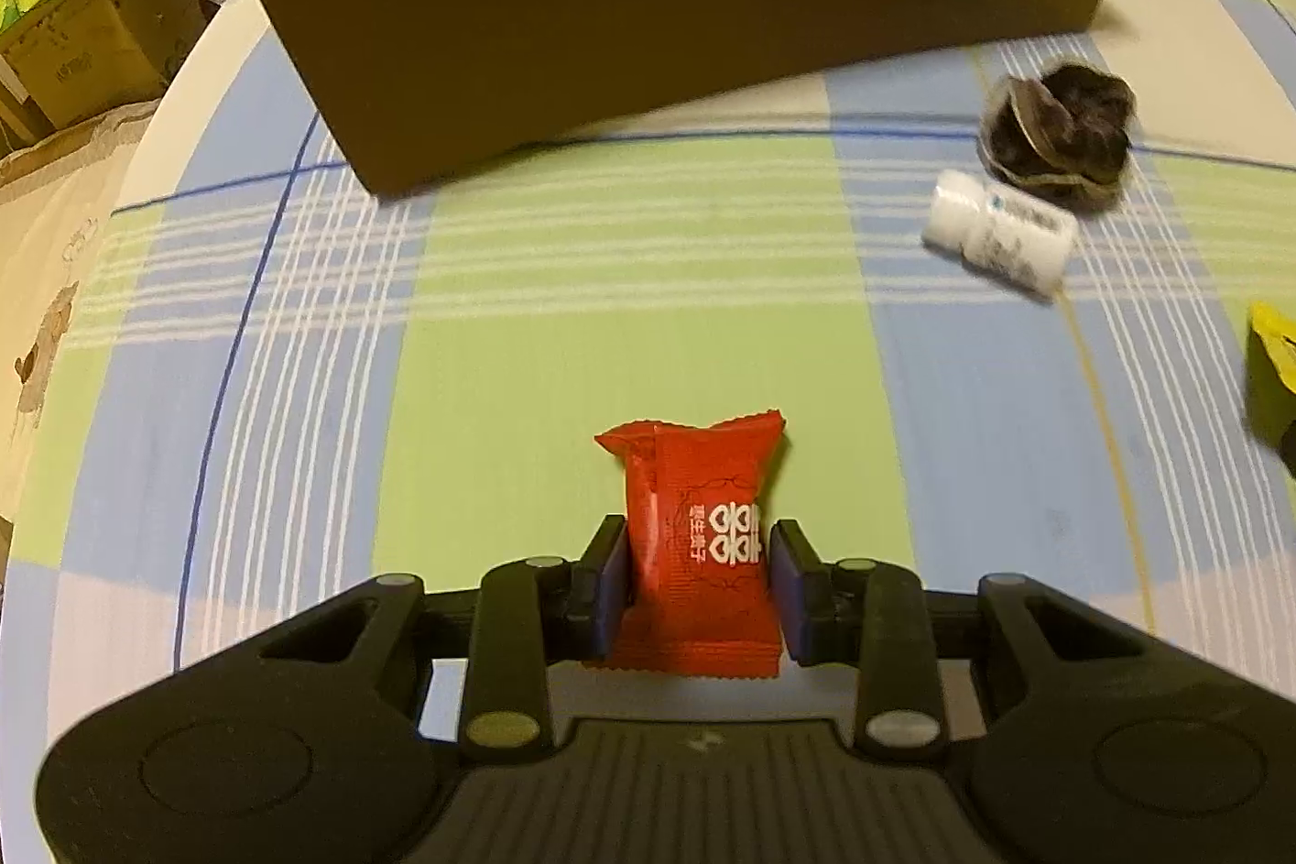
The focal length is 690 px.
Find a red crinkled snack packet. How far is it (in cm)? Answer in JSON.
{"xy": [700, 617], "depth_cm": 14.1}
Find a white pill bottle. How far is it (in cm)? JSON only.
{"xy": [1005, 232], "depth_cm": 19.0}
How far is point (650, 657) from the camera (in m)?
0.142
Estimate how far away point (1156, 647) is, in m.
0.066
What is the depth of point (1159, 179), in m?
0.230
